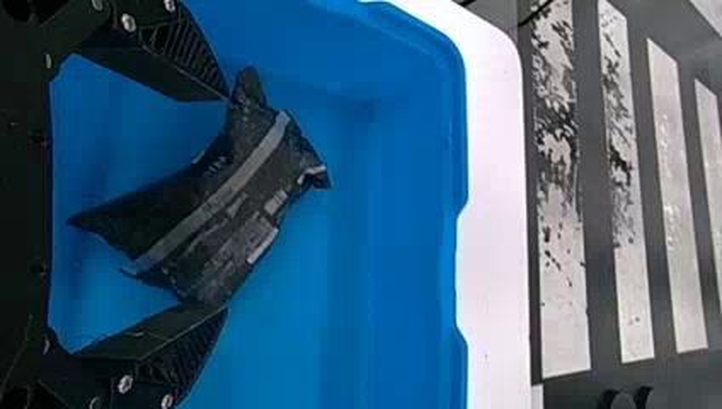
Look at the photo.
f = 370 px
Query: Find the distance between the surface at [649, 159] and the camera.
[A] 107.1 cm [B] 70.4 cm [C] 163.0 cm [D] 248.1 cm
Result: [D] 248.1 cm
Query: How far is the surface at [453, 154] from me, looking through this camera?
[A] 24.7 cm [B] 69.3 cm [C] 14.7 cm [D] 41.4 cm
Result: [A] 24.7 cm
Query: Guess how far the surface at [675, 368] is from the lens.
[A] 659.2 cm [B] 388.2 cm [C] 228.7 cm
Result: [C] 228.7 cm
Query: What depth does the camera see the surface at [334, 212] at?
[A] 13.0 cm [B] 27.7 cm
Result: [B] 27.7 cm
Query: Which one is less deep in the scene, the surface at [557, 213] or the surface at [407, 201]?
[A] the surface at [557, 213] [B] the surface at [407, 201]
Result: [B] the surface at [407, 201]
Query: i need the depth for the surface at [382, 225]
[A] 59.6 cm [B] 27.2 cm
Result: [B] 27.2 cm
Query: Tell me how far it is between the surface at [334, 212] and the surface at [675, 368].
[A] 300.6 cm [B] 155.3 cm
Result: [A] 300.6 cm
